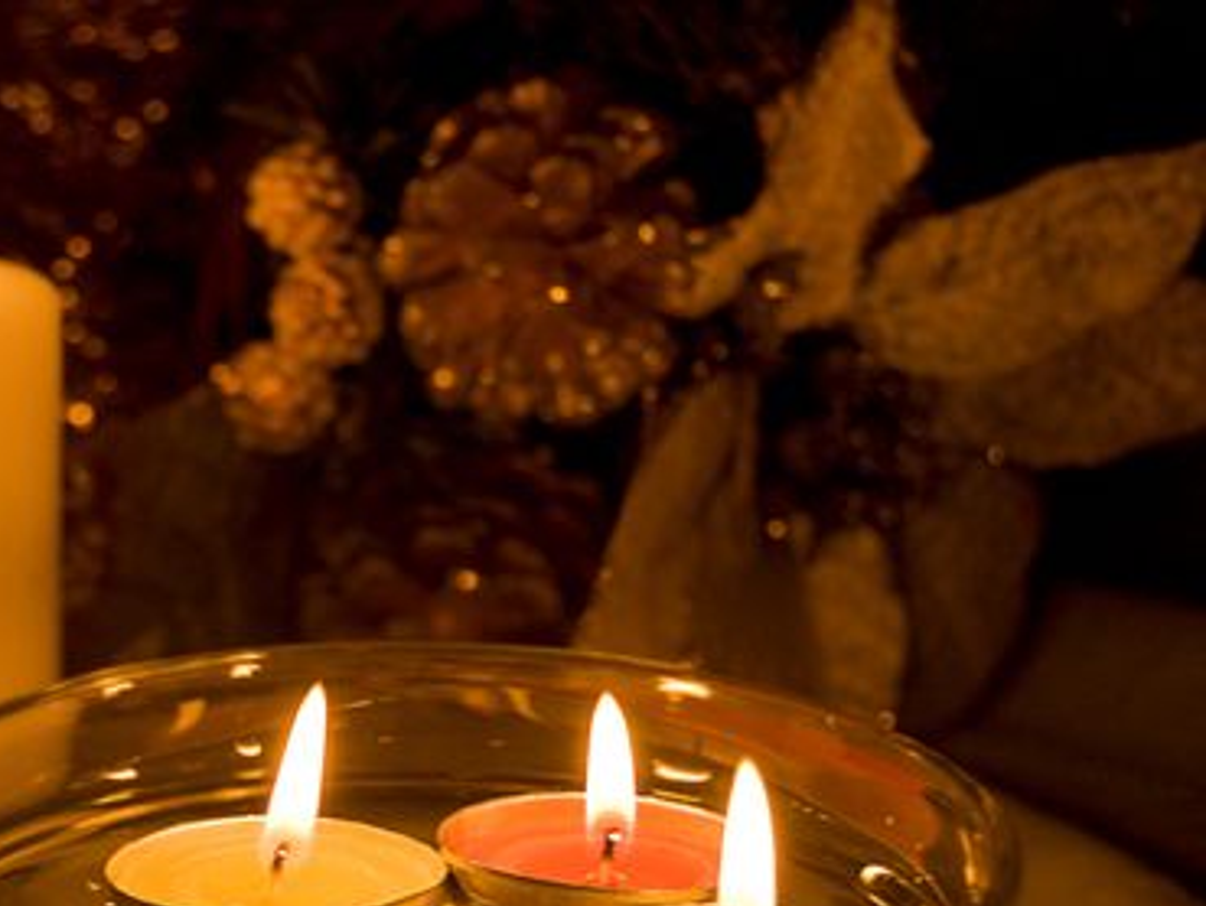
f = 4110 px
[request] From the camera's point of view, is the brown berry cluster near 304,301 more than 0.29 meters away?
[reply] yes
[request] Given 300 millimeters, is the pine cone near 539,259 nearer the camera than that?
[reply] no
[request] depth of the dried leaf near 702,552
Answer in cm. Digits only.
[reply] 67.0
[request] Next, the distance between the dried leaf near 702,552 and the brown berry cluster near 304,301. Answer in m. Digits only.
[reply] 0.077
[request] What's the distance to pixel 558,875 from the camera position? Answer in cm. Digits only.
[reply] 57.2
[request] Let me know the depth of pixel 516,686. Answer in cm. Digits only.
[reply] 59.7
